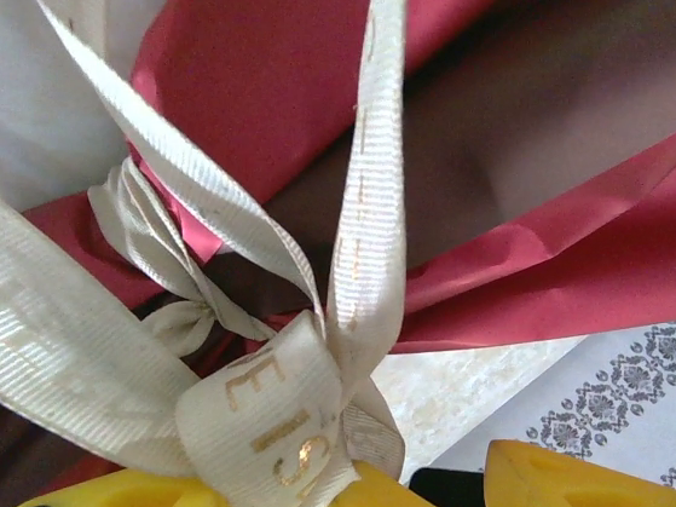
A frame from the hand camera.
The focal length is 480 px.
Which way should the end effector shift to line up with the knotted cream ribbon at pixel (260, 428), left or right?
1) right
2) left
2
